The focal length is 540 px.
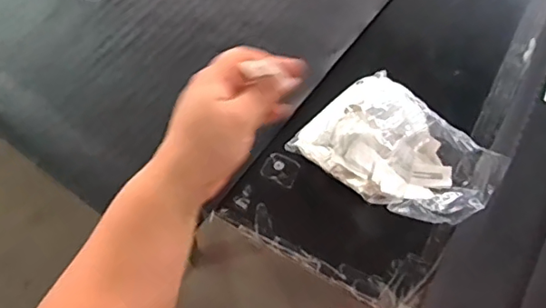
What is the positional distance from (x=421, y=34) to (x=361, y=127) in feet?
0.679

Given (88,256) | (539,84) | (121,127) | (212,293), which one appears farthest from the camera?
(212,293)

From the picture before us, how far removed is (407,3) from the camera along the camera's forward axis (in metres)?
0.778

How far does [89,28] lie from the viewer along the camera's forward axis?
74.7 cm

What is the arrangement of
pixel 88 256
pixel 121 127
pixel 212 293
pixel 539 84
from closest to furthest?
pixel 88 256 → pixel 121 127 → pixel 539 84 → pixel 212 293

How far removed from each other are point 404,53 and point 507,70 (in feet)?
0.495

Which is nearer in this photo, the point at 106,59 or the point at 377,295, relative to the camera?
the point at 377,295

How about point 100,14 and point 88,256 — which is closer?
point 88,256

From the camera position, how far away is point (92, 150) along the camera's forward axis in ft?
2.145

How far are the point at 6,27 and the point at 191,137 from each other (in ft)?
1.634

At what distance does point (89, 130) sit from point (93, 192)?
3.09 inches

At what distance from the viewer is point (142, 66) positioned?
718 millimetres

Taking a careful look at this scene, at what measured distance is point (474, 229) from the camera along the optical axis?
0.662m

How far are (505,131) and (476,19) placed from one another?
0.640 ft

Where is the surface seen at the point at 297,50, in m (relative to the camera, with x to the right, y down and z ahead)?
(0.034, -0.141, 0.740)

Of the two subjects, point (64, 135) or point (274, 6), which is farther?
point (274, 6)

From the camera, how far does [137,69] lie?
71.5cm

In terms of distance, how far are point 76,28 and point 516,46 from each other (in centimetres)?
61.9

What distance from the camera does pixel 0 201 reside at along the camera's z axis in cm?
181.1

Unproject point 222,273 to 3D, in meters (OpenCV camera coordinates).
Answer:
(-0.127, 0.301, 1.371)

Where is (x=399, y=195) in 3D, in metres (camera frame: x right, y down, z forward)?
(0.147, 0.049, 0.630)

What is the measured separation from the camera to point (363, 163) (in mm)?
638

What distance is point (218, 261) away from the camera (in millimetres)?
1374
